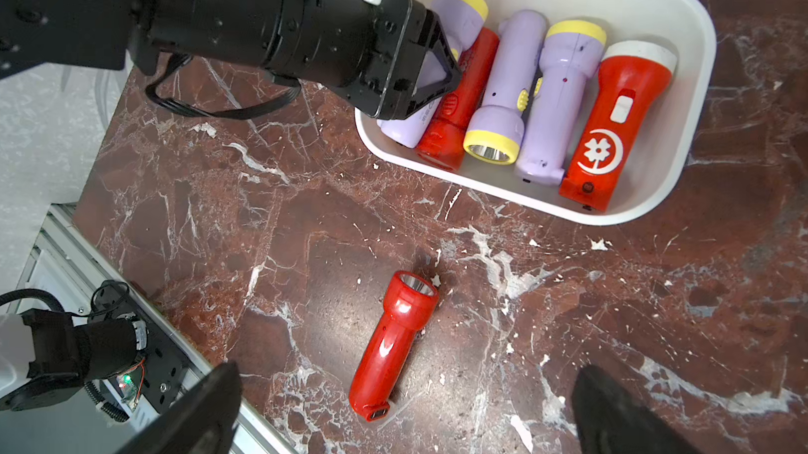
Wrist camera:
### If the photo were a map with north at the top, would the emblem red flashlight at (x=636, y=70) be south of the plain red flashlight at (x=409, y=303)?
No.

### Is a small rightward camera yaw a good way to centre the lilac flashlight at (x=576, y=39)?
Yes.

### If a flashlight at the plain red flashlight at (x=409, y=303) were aimed straight at the emblem red flashlight at (x=636, y=70), which way across the photo would its beam point, right or left?
Right.

### Which side of the lilac flashlight at (x=576, y=39) would I tap, left or right as seen in the image, to move it closer to the plain red flashlight at (x=409, y=303)?
Right.

